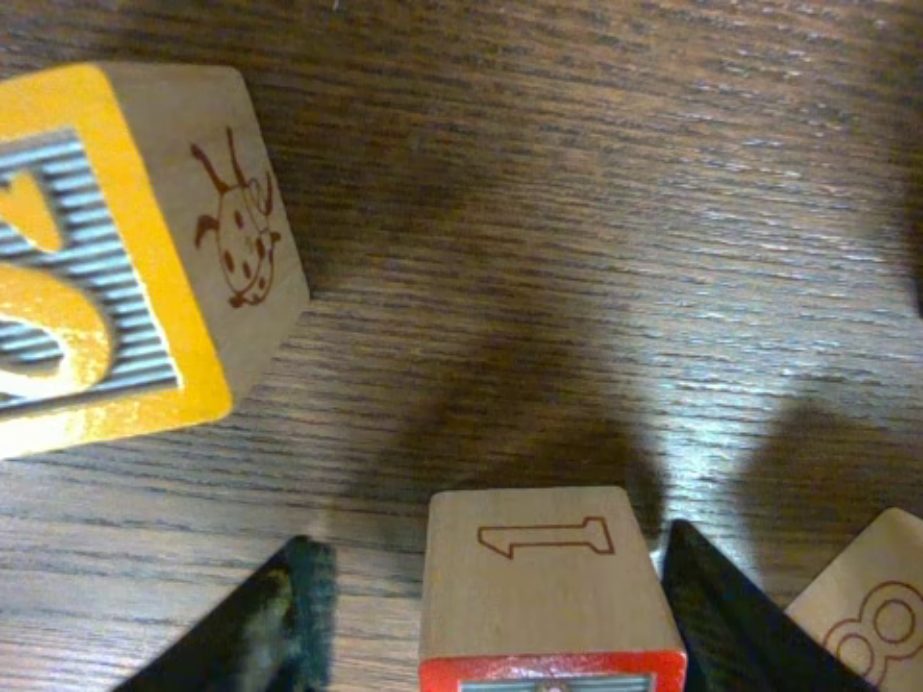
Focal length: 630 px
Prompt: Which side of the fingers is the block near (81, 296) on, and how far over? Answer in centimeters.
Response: left by 3.2

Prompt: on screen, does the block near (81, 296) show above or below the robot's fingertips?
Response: above

